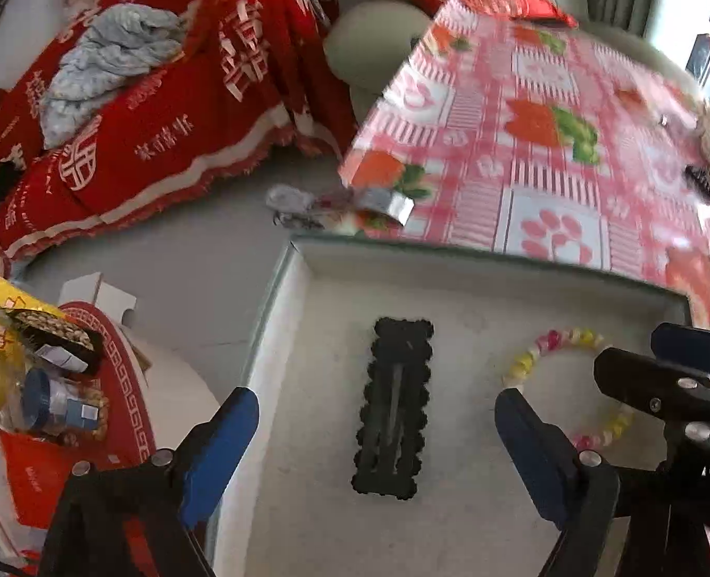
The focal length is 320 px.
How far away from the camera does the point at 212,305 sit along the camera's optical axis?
843 millimetres

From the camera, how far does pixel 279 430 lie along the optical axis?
0.142 meters

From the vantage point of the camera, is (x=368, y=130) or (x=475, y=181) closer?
(x=475, y=181)

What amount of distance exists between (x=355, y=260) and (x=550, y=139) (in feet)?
0.618

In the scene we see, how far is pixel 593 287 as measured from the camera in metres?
0.121

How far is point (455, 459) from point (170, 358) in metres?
0.654

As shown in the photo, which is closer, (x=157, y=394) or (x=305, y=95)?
(x=157, y=394)

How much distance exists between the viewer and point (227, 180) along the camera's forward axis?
1029mm

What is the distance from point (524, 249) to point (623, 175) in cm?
13.0

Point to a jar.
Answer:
(54, 405)

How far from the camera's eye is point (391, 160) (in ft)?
0.695

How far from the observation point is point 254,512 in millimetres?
125

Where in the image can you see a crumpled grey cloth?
(113, 57)

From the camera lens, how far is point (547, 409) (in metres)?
0.121

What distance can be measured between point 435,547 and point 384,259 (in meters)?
0.136

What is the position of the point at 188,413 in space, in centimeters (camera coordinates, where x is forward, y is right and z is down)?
(47.2, -29.0, 21.0)

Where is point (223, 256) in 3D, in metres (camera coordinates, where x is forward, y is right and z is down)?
(0.900, -0.392, -0.096)

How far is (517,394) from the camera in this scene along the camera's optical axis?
0.097 m

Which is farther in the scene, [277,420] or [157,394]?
[157,394]
